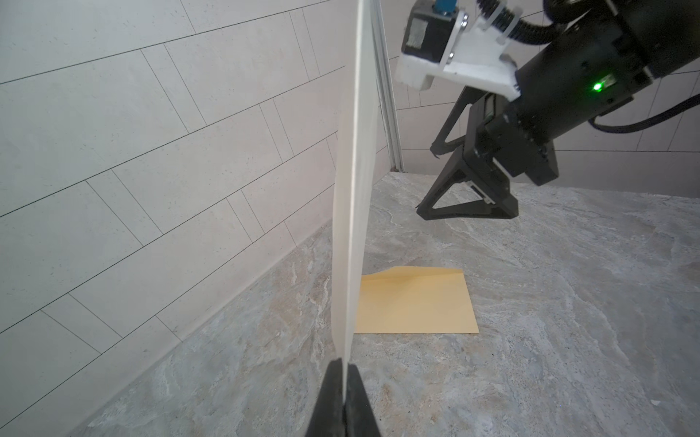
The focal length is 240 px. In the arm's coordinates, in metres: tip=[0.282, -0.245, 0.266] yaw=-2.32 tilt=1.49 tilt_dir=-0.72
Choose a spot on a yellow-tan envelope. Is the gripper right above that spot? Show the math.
Yellow-tan envelope: pixel (413, 302)
Going straight down, the gripper lands: below the image
Offset right in the image ≈ 0.059 m
Offset up in the image ≈ 0.243 m
Image right, in the arm's axes = (cos(yaw), sin(yaw)) = (cos(-2.32), sin(-2.32)) = (-0.681, -0.732)
Image up, in the arm's axes = (-sin(yaw), cos(yaw)) = (0.732, -0.681)
Move = offset right * image right + offset up * image up = 0.059 * (-0.681, -0.732) + 0.243 * (0.732, -0.681) = (0.138, -0.209) m
New position = tip + move = (0.282, -0.245) + (0.138, -0.209) = (0.420, -0.454) m
Distance to move = sqrt(0.138^2 + (-0.209)^2) = 0.250 m
Lined up (within 0.02 m)? 0.250 >= 0.02, so no
